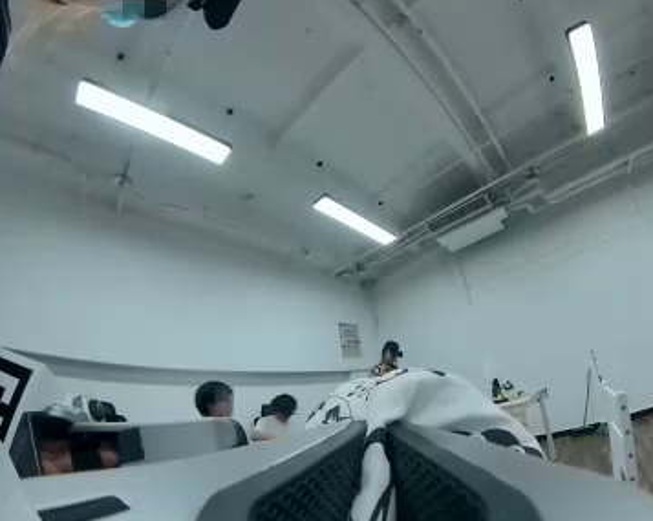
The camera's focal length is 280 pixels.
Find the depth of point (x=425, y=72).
around 2103 millimetres
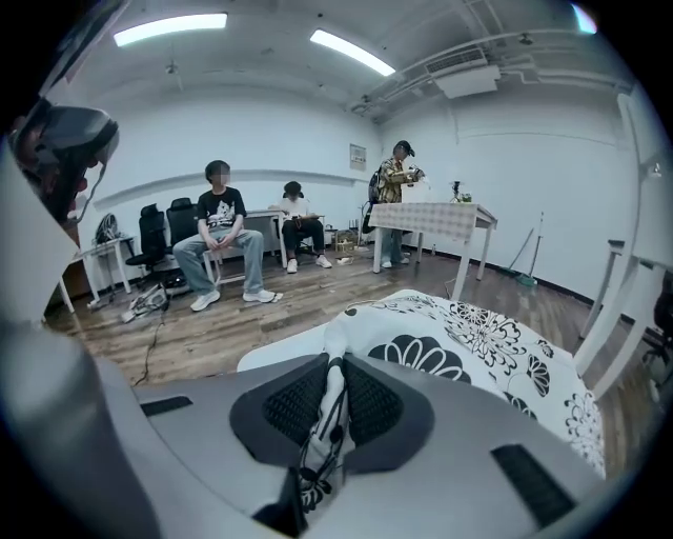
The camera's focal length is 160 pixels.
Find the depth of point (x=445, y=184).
around 2250 millimetres
